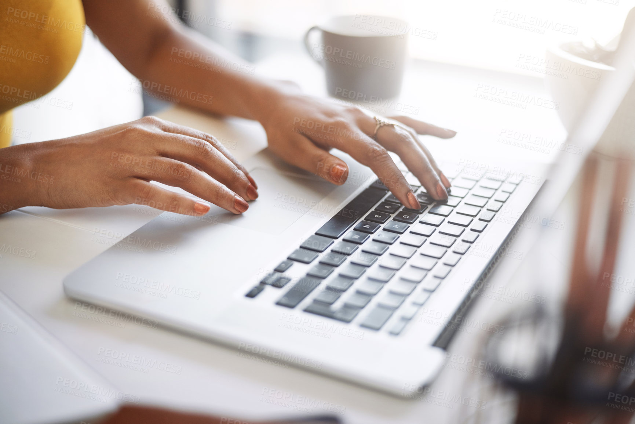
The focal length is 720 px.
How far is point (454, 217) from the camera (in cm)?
55.6
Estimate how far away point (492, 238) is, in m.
0.528
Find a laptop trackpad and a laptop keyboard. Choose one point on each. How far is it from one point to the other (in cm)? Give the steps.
Laptop trackpad: pixel (280, 201), depth ≈ 58.9 cm
Laptop keyboard: pixel (389, 252), depth ≈ 50.7 cm
Gap across the image ≈ 8.9 cm
Depth gap = 58.9 − 50.7 = 8.2 cm
Distance = √(gap across the image² + depth gap²) = √(8.9² + 8.2²) = 12.1 cm
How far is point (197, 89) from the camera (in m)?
0.749
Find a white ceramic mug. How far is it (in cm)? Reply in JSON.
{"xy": [361, 55], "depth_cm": 73.3}
